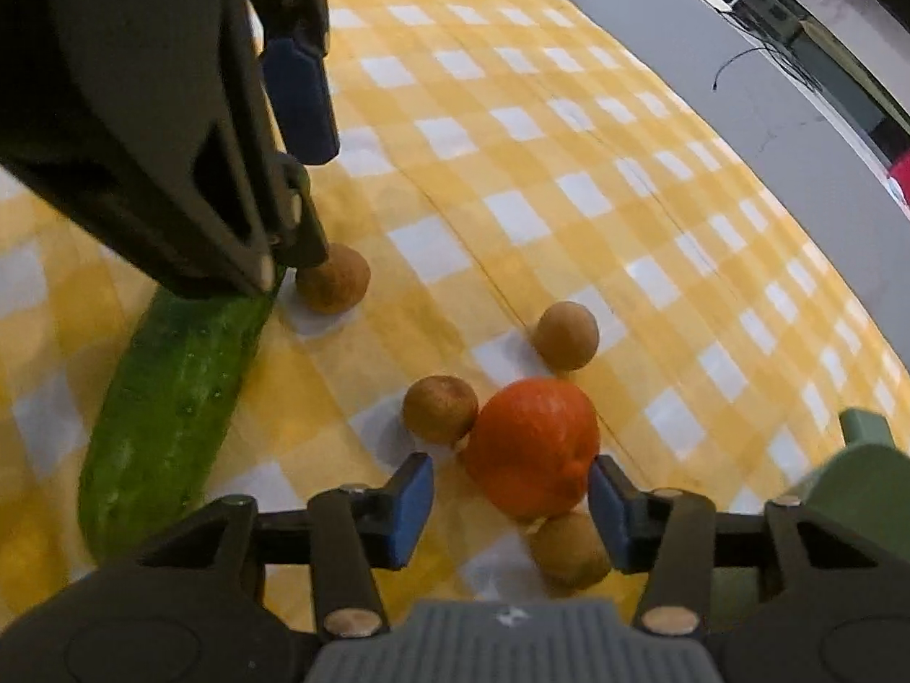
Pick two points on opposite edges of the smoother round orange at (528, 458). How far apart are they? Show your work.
True size ≈ 4.7 cm
Edge pixels: (510, 516), (554, 379)
Apparent size = √((554 − 510)² + (516 − 379)²) = 144 px
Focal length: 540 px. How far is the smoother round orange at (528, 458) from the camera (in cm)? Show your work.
Distance from the camera = focal length × true size ÷ apparent size = 540 × 4.7 ÷ 144 = 17.6 cm
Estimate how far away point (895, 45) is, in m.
1.168
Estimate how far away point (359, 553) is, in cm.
7.7
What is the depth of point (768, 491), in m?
0.247
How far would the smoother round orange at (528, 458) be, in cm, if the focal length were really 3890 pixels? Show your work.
Distance from the camera = focal length × true size ÷ apparent size = 3890 × 4.7 ÷ 144 = 127.0 cm
